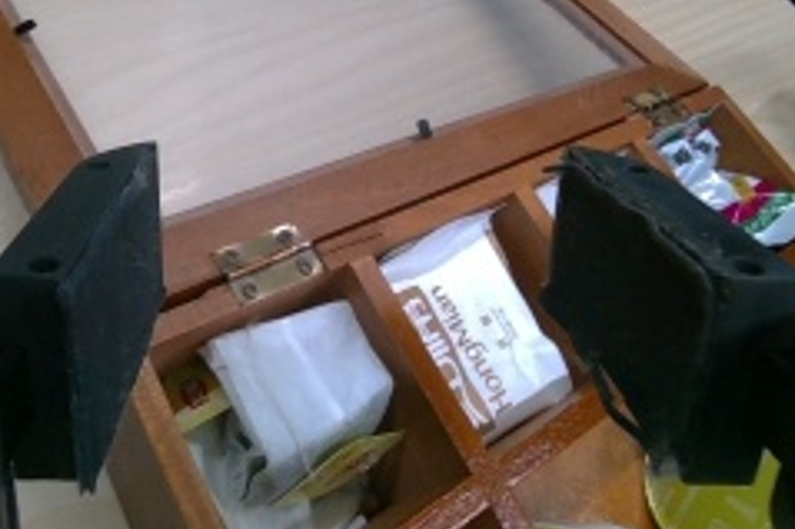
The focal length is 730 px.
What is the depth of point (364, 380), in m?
0.171
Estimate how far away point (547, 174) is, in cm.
22.4
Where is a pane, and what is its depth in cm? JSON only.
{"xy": [277, 14], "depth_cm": 29.6}
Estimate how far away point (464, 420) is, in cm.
16.9
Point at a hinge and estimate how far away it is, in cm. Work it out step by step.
Location: (271, 261)
Opposite edges: (258, 237), (279, 289)
Apparent size = √((279 - 258)² + (289 - 237)²) = 56 px
True size ≈ 1.4 cm
Depth = focal length · true size / apparent size = 730 · 1.4 / 56 = 18.2 cm
